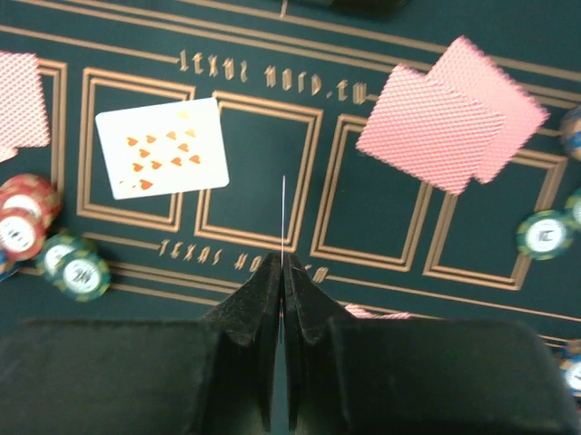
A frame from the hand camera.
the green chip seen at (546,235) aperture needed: 40 millimetres
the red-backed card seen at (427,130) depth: 256 millimetres
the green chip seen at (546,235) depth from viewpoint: 270 millimetres
